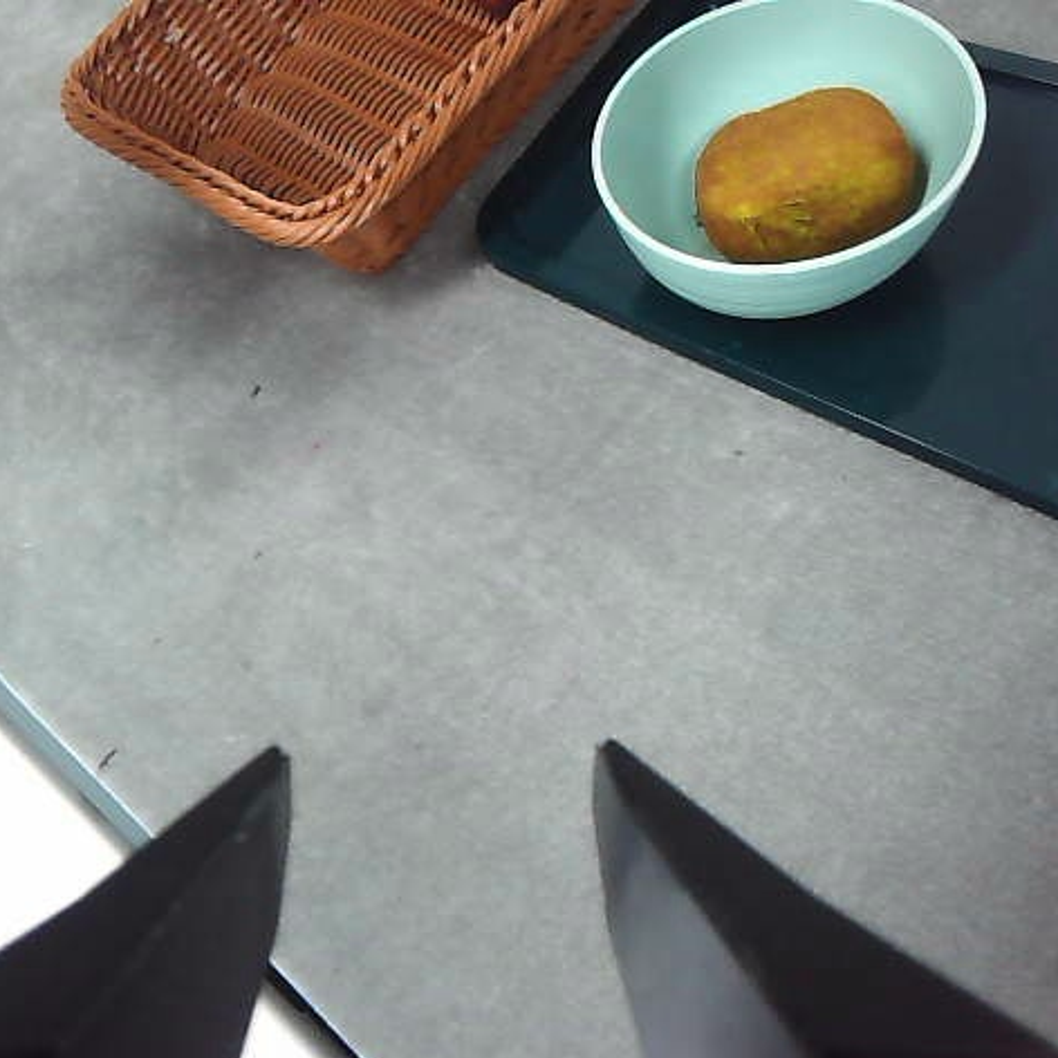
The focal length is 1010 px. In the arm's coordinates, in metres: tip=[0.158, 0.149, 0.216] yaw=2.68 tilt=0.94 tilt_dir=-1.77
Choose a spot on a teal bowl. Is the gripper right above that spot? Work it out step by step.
Teal bowl: pixel (666, 191)
Going straight down, the gripper lands at: (667, 971)
Offset right in the image ≈ 0.033 m
Offset up in the image ≈ 0.264 m
Image right, in the arm's axes = (cos(yaw), sin(yaw)) = (cos(2.68), sin(2.68)) = (-0.895, 0.445)
Image up, in the arm's axes = (-sin(yaw), cos(yaw)) = (-0.445, -0.895)
Move = offset right · image right + offset up · image up = 0.033 · (-0.895, 0.445) + 0.264 · (-0.445, -0.895) = (-0.147, -0.222) m
New position = tip + move = (0.158, 0.149) + (-0.147, -0.222) = (0.011, -0.073) m
Length of the move = √((-0.147)² + (-0.222)²) = 0.266 m
Lined up (within 0.02 m)? 0.266 ≥ 0.02, so no
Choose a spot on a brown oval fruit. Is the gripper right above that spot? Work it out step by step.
Brown oval fruit: pixel (808, 173)
Going straight down, the gripper lands at: (667, 971)
Offset right in the image ≈ 0.077 m
Offset up in the image ≈ 0.231 m
Image right, in the arm's axes = (cos(yaw), sin(yaw)) = (cos(2.68), sin(2.68)) = (-0.895, 0.445)
Image up, in the arm's axes = (-sin(yaw), cos(yaw)) = (-0.445, -0.895)
Move = offset right · image right + offset up · image up = 0.077 · (-0.895, 0.445) + 0.231 · (-0.445, -0.895) = (-0.172, -0.172) m
New position = tip + move = (0.158, 0.149) + (-0.172, -0.172) = (-0.014, -0.023) m
Length of the move = √((-0.172)² + (-0.172)²) = 0.243 m
Lined up (within 0.02 m)? 0.243 ≥ 0.02, so no
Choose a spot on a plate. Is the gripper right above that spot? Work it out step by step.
Plate: pixel (1025, 359)
Going straight down, the gripper lands at: (667, 971)
Offset right in the image ≈ 0.133 m
Offset up in the image ≈ 0.177 m
Image right, in the arm's axes = (cos(yaw), sin(yaw)) = (cos(2.68), sin(2.68)) = (-0.895, 0.445)
Image up, in the arm's axes = (-sin(yaw), cos(yaw)) = (-0.445, -0.895)
Move = offset right · image right + offset up · image up = 0.133 · (-0.895, 0.445) + 0.177 · (-0.445, -0.895) = (-0.198, -0.099) m
New position = tip + move = (0.158, 0.149) + (-0.198, -0.099) = (-0.040, 0.050) m
Length of the move = √((-0.198)² + (-0.099)²) = 0.221 m
Lined up (within 0.02 m)? 0.221 ≥ 0.02, so no
